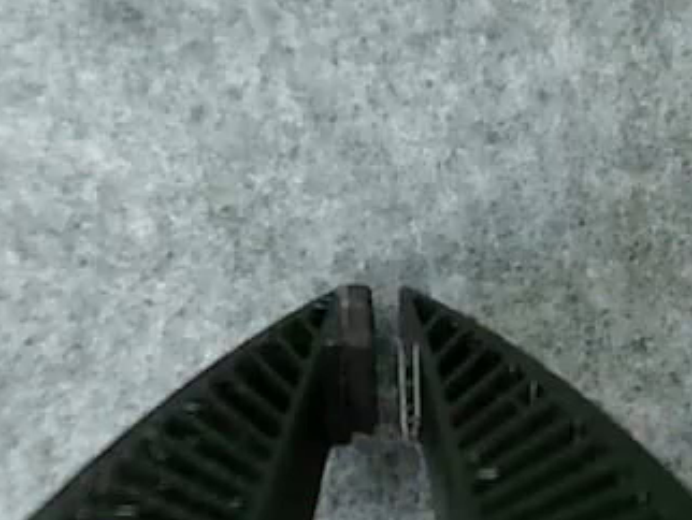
### How far away does the spot at pixel (x=448, y=102) sit from the point where this was shot, in centimetres?
Approx. 15.4 centimeters

### I want to know how far the spot at pixel (x=439, y=3) is from the camera. In centimetres, please.
Approx. 15.3 centimeters

### distance camera the spot at pixel (x=157, y=278)
In centimetres, please.
Approx. 16.1 centimeters

### Can you tell me which is farther away, the spot at pixel (x=362, y=308) or the spot at pixel (x=379, y=228)?
The spot at pixel (x=379, y=228)

### What is the distance between the camera and the spot at pixel (x=581, y=82), in centimetres?
Approx. 15.2 centimeters

### Looking at this photo, what's the depth of the spot at pixel (x=669, y=9), in centimetres?
Approx. 15.0 centimeters

### distance the spot at pixel (x=448, y=102) and the spot at pixel (x=362, y=308)
In centimetres, please.
Approx. 4.0 centimeters

### How far is the spot at pixel (x=379, y=228) from the spot at pixel (x=439, y=3), in centimetres?
Approx. 3.8 centimeters

